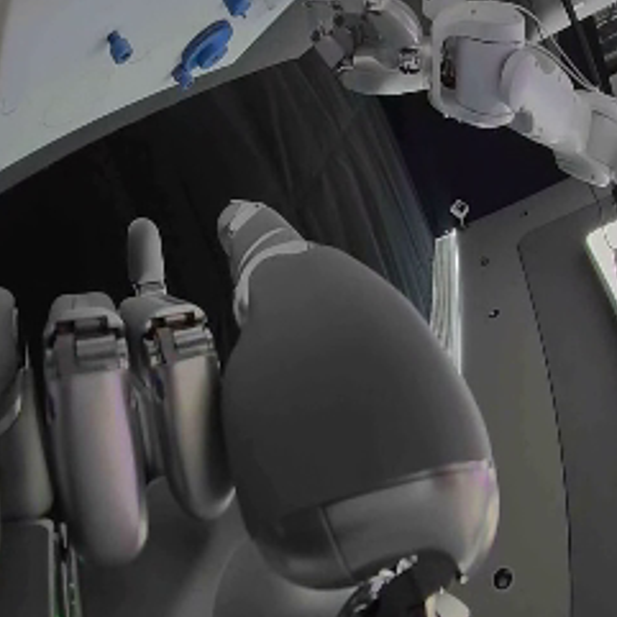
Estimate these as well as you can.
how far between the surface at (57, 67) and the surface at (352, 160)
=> 188.1 cm.
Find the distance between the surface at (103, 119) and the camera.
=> 28.2 cm.
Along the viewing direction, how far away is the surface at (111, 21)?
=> 14.1 cm.
